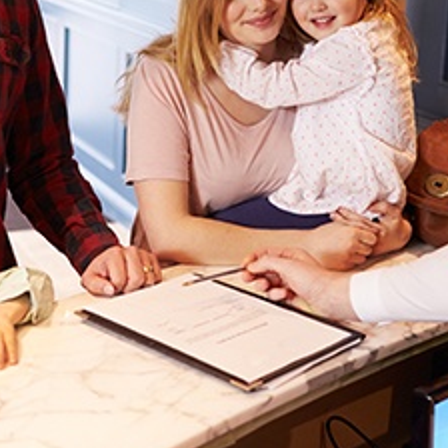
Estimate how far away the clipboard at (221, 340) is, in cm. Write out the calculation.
Edges: (80, 312), (362, 338)
Physical size ≈ 35.5 cm
Apparent size = sqrt((362 - 80)^2 + (338 - 312)^2) = 283 px
Focal length ≈ 1090 px
Distance from the camera = focal length * physical size / apparent size = 1090 * 35.5 / 283 = 136.7 cm
